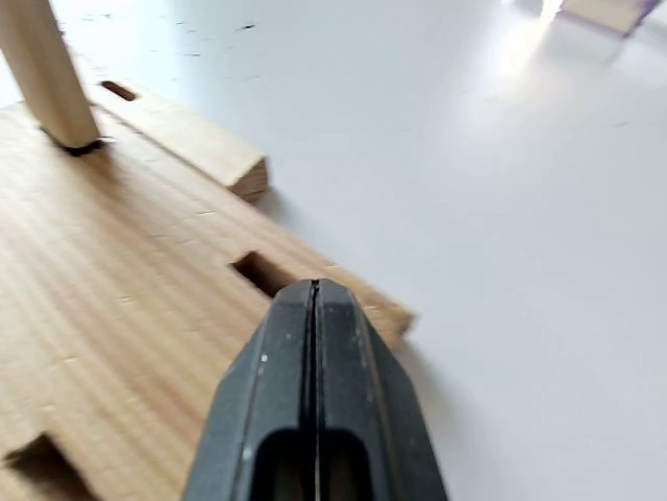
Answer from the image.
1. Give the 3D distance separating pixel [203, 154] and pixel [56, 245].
approximately 70 mm
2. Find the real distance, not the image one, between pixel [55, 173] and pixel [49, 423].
approximately 104 mm
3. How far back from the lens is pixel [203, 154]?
approximately 150 mm
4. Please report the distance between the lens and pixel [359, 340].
approximately 66 mm
